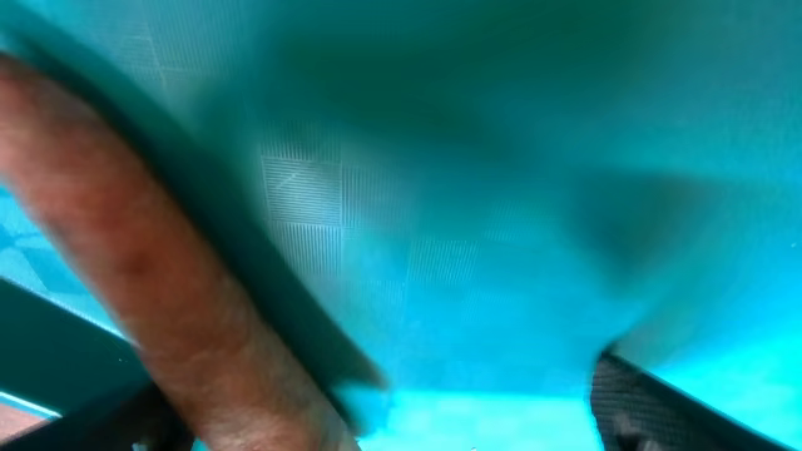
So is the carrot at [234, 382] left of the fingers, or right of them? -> Left
